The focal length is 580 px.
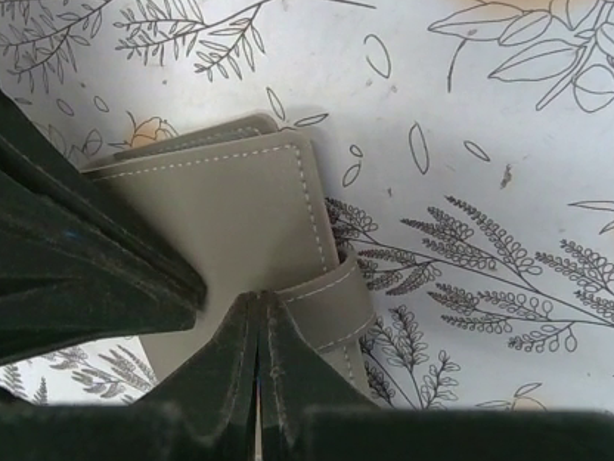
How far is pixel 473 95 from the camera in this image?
136 millimetres

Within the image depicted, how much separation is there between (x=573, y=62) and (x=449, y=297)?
6.6 centimetres

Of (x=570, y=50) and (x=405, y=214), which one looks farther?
(x=405, y=214)

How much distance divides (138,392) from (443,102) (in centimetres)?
16.7

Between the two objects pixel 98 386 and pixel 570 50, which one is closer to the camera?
pixel 570 50

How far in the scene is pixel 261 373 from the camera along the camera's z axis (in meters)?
0.094

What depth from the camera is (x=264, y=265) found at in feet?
0.538

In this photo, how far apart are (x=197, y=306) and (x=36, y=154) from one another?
2.43 inches

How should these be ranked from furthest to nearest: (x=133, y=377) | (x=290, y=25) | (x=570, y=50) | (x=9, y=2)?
(x=133, y=377) → (x=9, y=2) → (x=290, y=25) → (x=570, y=50)

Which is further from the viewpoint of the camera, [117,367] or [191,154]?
[117,367]

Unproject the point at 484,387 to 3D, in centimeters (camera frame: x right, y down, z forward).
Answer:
(5.0, 4.5, 16.8)

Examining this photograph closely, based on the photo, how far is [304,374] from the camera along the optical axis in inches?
3.62

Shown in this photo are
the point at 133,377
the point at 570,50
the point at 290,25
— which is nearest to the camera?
the point at 570,50

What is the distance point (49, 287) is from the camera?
14.5 cm

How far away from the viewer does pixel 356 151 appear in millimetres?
153

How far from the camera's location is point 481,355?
0.164m

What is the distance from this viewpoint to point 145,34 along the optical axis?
162 mm

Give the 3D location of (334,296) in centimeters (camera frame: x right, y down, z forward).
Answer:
(0.7, 1.7, 15.3)

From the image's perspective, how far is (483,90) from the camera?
13.5 cm

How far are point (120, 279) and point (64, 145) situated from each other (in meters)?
0.069

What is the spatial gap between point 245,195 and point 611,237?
8.9 cm

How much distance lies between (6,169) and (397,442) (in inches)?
4.94

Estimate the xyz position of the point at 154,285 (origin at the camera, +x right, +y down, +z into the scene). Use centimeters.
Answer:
(-4.1, 1.5, 15.4)
